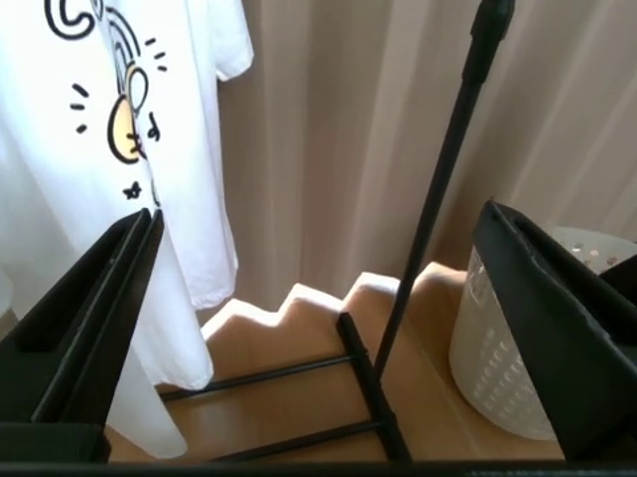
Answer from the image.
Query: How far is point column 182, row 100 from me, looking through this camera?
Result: 0.494 m
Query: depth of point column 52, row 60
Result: 0.279 m
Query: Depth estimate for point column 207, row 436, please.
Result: 0.905 m
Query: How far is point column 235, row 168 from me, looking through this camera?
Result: 0.770 m
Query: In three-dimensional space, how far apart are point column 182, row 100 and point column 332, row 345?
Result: 0.773 m
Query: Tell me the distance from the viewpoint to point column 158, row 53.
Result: 0.439 m
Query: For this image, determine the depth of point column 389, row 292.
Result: 1.261 m
